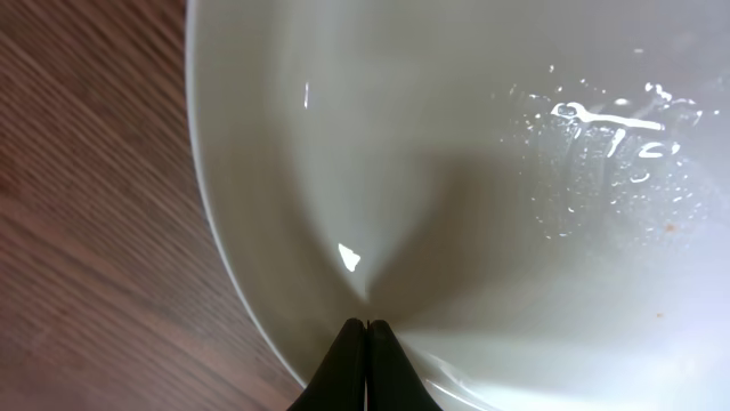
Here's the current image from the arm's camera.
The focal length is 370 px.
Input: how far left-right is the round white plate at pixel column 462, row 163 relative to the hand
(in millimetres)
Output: 24mm to the right
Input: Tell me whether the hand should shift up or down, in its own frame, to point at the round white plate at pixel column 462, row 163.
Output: up
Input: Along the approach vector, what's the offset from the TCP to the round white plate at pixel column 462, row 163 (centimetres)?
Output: roughly 1.3cm
